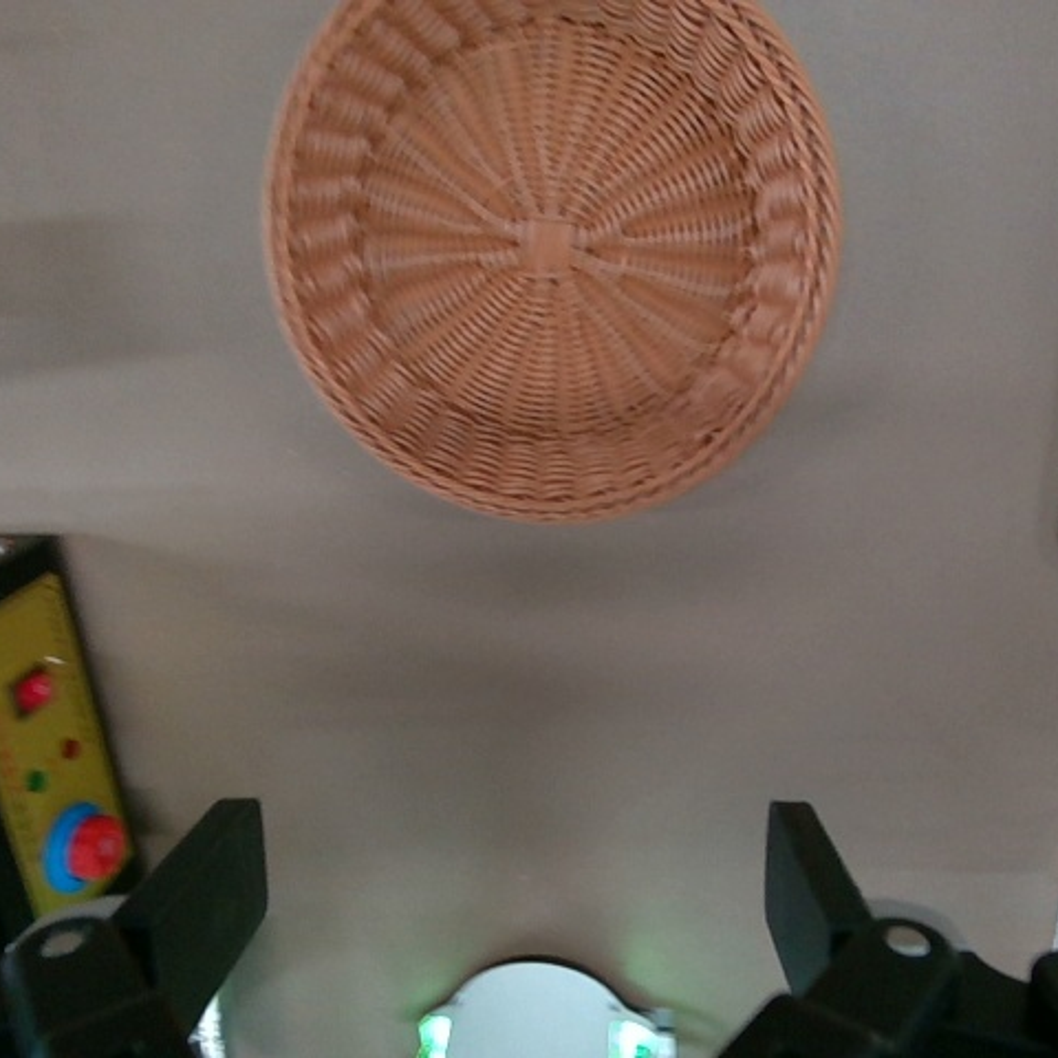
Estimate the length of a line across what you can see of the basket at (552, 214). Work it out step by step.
True span ~ 29.0 cm
Edges: (270, 261), (836, 261)
Apparent span = 836 - 270 = 566 px
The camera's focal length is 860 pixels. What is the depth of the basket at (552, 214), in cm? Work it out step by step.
Distance = focal length * true span / apparent span = 860 * 29.0 / 566 = 44.1 cm
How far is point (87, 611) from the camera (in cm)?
58.8
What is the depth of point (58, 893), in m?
0.552
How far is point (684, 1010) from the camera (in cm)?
68.6
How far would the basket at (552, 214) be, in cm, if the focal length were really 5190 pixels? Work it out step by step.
Distance = focal length * true span / apparent span = 5190 * 29.0 / 566 = 265.9 cm
